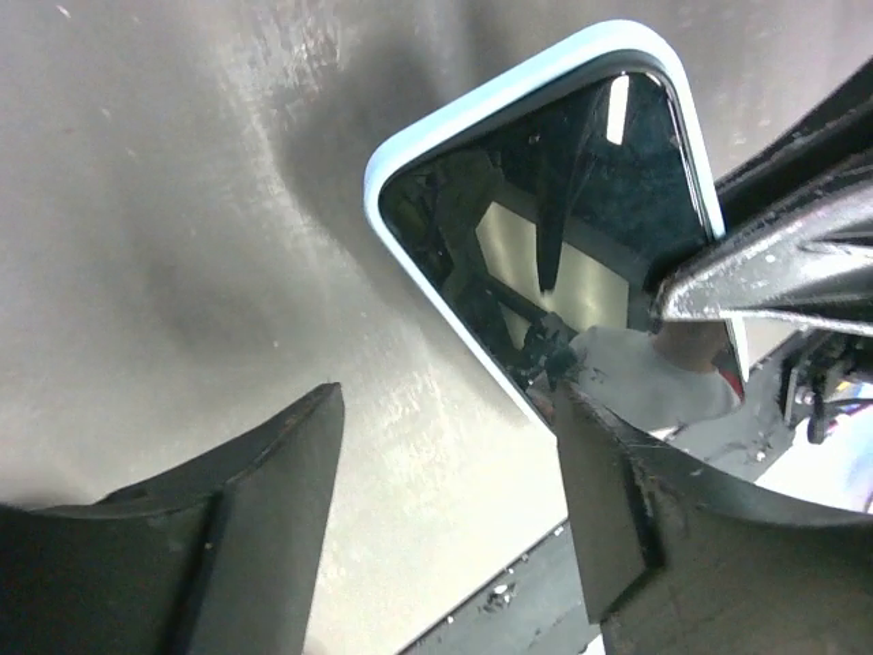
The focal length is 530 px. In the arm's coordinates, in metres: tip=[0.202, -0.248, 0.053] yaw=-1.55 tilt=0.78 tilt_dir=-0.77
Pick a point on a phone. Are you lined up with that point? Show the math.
Phone: pixel (546, 205)
Where the gripper would land, going straight down: (386, 356)
Gap right in the image ~ 0.016 m
Gap up in the image ~ 0.054 m
Image right, in the arm's axes = (cos(yaw), sin(yaw)) = (cos(-1.55), sin(-1.55)) = (0.021, -1.000)
Image up, in the arm's axes = (-sin(yaw), cos(yaw)) = (1.000, 0.021)
Move = gap right * image right + gap up * image up = 0.016 * (0.021, -1.000) + 0.054 * (1.000, 0.021) = (0.054, -0.015) m
Target = tip + move = (0.202, -0.248) + (0.054, -0.015) = (0.256, -0.263) m
Length of the move = sqrt(0.054**2 + (-0.015)**2) = 0.056 m
Lined up (within 0.02 m)? 0.056 >= 0.02, so no
